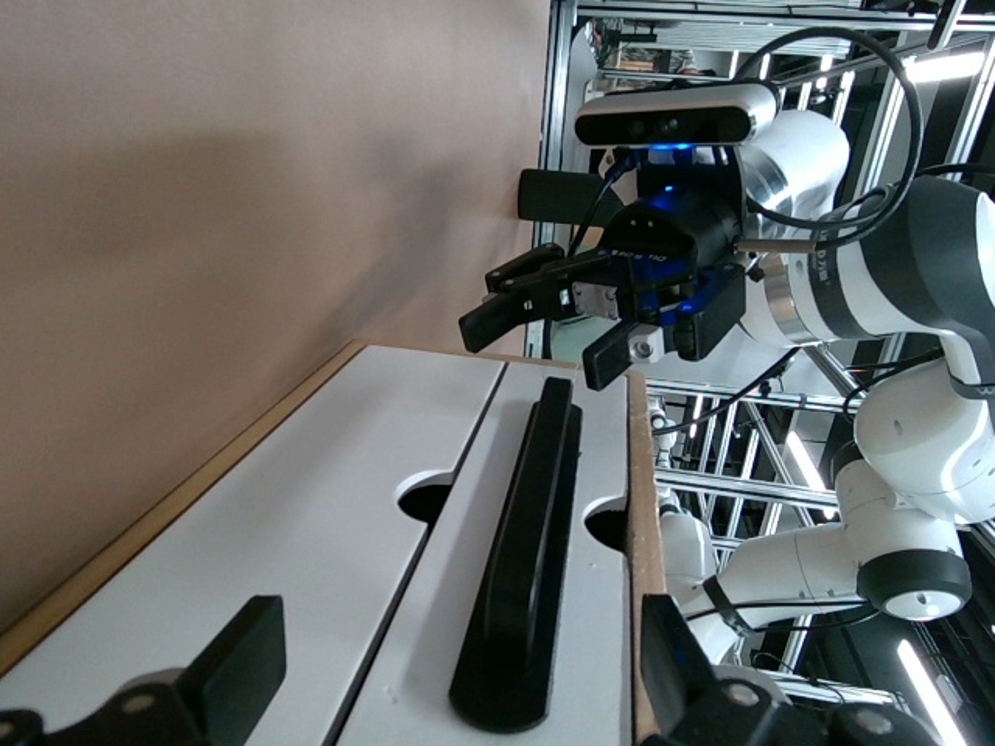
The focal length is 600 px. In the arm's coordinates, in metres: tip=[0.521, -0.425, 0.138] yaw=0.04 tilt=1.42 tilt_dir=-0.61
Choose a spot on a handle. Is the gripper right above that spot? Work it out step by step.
Handle: at (526, 577)
Going straight down, the gripper lands at: (6, 531)
Error right in the image ≈ 0.018 m
Error up in the image ≈ -0.011 m
Image right, in the arm's axes = (cos(yaw), sin(yaw)) = (cos(0.04), sin(0.04)) = (0.999, 0.040)
Image up, in the arm's axes = (-sin(yaw), cos(yaw)) = (-0.040, 0.999)
Move = error right × image right + error up × image up = 0.018 × (0.999, 0.040) + (-0.011) × (-0.040, 0.999) = (0.018, -0.010) m
Goal = tip + move = (0.521, -0.425) + (0.018, -0.010) = (0.539, -0.435) m
Length of the move = √(0.018² + (-0.010)²) = 0.021 m
Lined up (within 0.02 m)? 0.021 ≥ 0.02, so no
